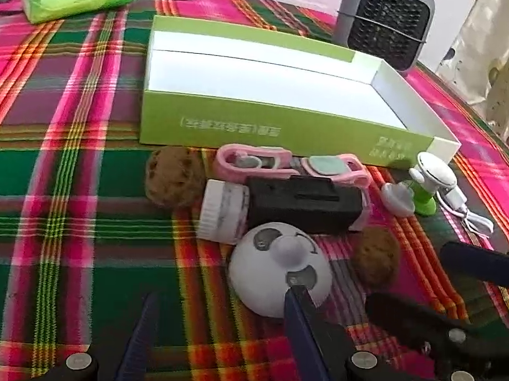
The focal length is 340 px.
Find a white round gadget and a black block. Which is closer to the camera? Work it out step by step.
White round gadget: pixel (279, 269), depth ≈ 13.1 cm
Black block: pixel (304, 202), depth ≈ 16.0 cm
Compare the depths: 13.1 < 16.0
Answer: white round gadget
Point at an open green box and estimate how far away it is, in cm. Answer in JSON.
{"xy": [276, 123], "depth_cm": 19.1}
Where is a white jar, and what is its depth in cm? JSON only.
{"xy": [222, 211], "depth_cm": 14.2}
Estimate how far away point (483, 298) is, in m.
0.165
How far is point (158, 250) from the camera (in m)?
0.150
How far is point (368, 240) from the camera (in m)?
0.155
